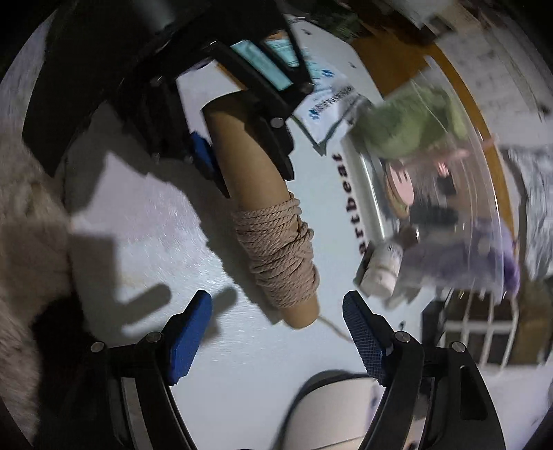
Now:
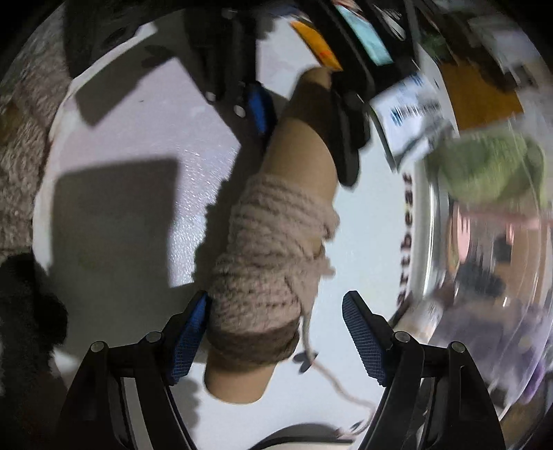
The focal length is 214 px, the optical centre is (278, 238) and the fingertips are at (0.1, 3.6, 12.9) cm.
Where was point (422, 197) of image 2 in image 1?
[355, 166]
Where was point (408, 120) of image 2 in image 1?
[326, 111]
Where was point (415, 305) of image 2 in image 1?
[377, 249]
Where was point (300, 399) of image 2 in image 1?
[312, 348]
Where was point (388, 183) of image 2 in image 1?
[322, 166]
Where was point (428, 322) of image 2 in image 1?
[391, 257]
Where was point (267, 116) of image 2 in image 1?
[210, 155]
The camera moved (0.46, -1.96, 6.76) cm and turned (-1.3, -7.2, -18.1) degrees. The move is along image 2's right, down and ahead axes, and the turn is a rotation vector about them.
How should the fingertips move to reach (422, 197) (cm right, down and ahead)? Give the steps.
Match in image 1: (355, 166)
Lens distortion: too large to triangulate
Depth ≈ 24.5 cm
Right of the camera ≈ 20.0 cm
Down from the camera ≈ -5.7 cm
From the fingertips = (right, down, depth) - fingertips = (20.0, -5.7, 24.5) - (0.1, 3.6, 12.9) = (19.9, -9.3, 11.6) cm
Between the fingers? no
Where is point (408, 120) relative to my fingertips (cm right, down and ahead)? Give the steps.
Match in image 1: (326, 111)
Lens distortion: too large to triangulate
Depth ≈ 20.6 cm
Right of the camera ≈ 16.7 cm
Down from the camera ≈ -15.1 cm
From the fingertips = (right, down, depth) - fingertips = (16.7, -15.1, 20.6) - (0.1, 3.6, 12.9) = (16.6, -18.7, 7.7) cm
Between the fingers? no
